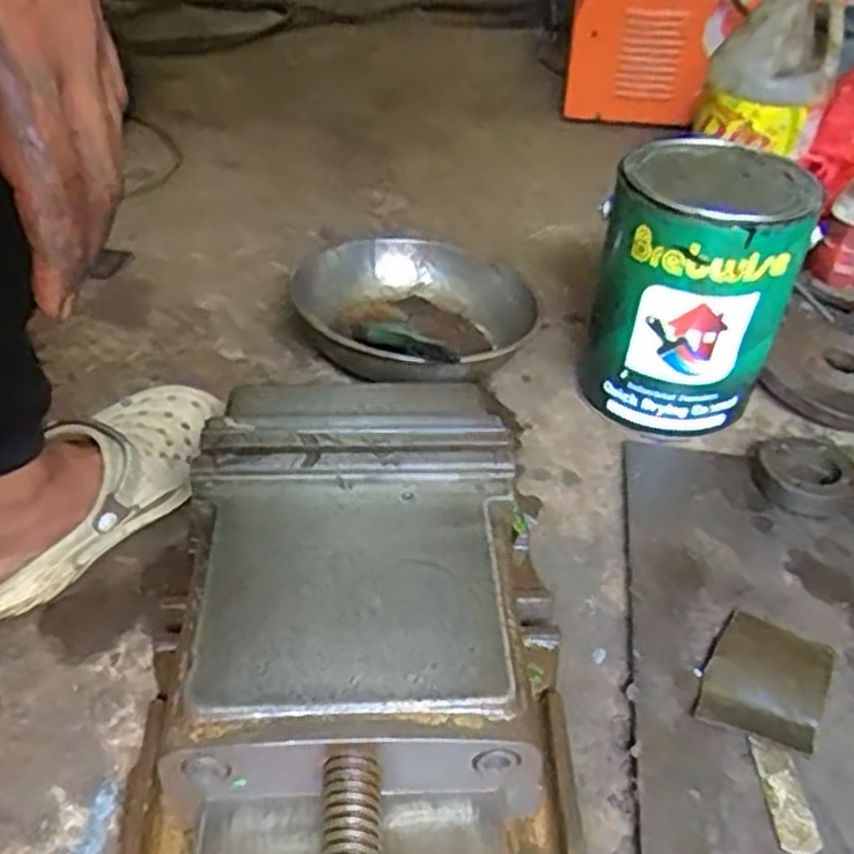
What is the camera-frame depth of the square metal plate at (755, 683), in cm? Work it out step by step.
Edges: (705, 660), (827, 700)
True size parallel to the image plane: about 8.5 cm
Apparent size = sqrt((827 - 705)^2 + (700 - 660)^2) = 128 px
Focal length: about 840 px
Distance = focal length * true size / apparent size = 840 * 8.5 / 128 = 55.8 cm
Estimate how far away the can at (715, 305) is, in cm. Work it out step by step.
Edges: (727, 140), (643, 433)
True size parallel to the image plane: about 26.7 cm
Apparent size = sqrt((727 - 643)^2 + (433 - 140)^2) = 305 px
Distance = focal length * true size / apparent size = 840 * 26.7 / 305 = 73.5 cm
